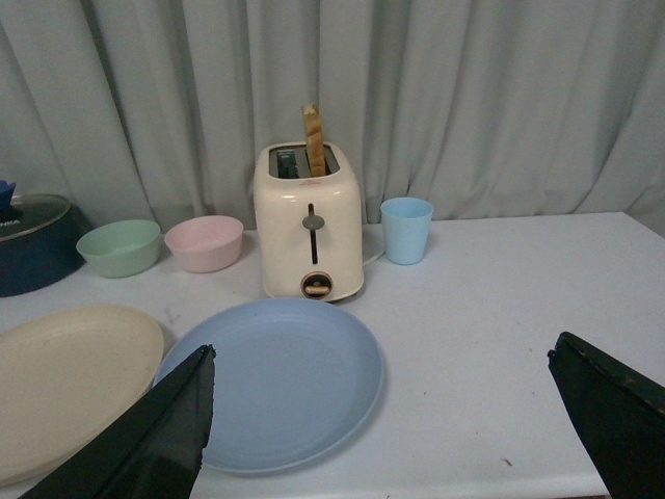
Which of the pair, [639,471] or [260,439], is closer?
[639,471]

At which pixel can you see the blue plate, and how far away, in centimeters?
(275, 379), 43.3 centimeters

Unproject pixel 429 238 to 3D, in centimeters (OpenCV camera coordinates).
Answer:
(16.5, -2.7, 70.5)

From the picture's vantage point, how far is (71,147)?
0.62 meters

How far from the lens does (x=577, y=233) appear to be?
71.0cm

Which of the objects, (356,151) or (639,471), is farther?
(356,151)

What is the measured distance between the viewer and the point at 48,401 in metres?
0.41

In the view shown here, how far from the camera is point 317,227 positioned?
46.9cm

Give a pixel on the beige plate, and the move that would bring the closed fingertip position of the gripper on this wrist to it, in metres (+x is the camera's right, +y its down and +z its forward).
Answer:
(62, 379), offset (-0.297, 0.112, 0.338)

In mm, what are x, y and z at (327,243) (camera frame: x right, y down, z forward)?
(-6, -13, 497)

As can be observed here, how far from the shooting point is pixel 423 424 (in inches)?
15.20

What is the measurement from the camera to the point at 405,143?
2.148ft

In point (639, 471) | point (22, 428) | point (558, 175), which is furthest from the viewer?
point (558, 175)

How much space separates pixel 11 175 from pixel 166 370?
467 mm

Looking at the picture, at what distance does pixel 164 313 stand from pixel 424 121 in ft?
1.54

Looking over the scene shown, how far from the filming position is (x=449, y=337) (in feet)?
1.61

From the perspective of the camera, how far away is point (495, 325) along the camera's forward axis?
0.51 m

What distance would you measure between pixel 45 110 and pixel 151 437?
67.3 cm

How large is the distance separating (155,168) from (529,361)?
59.9 centimetres
